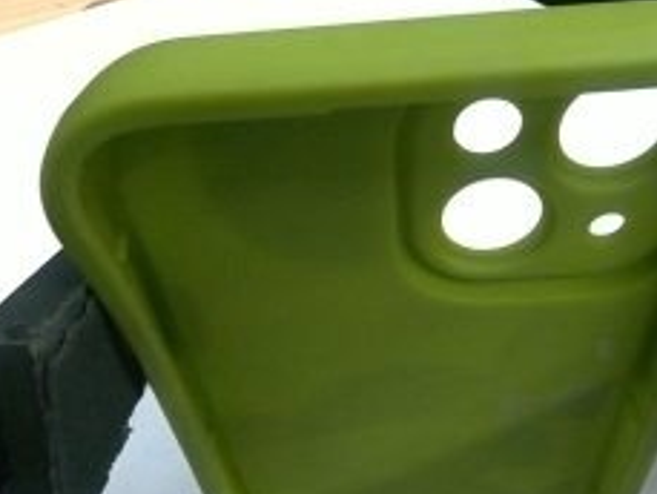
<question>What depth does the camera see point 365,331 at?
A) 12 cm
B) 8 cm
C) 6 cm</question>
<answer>B</answer>
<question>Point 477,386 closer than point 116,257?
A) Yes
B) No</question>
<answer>B</answer>
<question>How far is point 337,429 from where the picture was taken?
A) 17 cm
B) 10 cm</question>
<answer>B</answer>
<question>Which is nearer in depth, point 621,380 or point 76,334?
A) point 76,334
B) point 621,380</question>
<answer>A</answer>
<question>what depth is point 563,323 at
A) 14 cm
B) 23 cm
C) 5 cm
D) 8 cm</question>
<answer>D</answer>
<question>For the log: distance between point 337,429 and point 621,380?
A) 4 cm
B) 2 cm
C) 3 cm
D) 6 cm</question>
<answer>A</answer>
